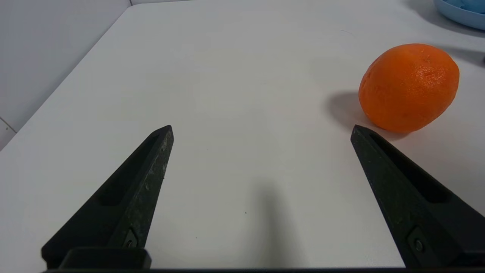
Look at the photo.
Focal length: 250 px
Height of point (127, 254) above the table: 114 mm.
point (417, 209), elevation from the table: 99 mm.
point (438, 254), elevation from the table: 98 mm.
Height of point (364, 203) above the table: 0 mm.
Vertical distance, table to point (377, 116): 22 mm.
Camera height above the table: 173 mm.
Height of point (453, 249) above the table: 104 mm.
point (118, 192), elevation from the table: 104 mm.
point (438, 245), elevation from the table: 99 mm.
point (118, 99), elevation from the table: 0 mm.
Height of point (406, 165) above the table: 96 mm.
